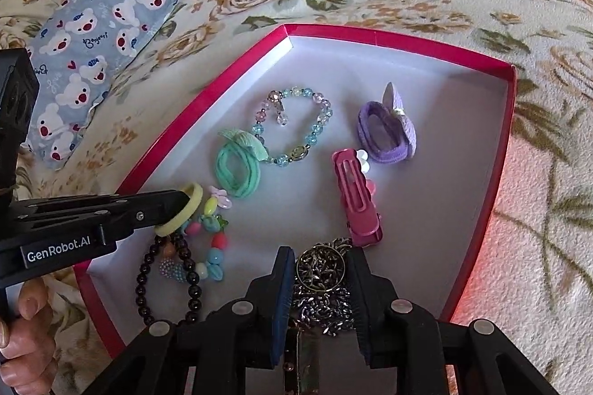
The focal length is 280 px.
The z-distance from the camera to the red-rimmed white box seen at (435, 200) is 136 mm.
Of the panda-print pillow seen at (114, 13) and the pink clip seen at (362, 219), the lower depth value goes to the pink clip.
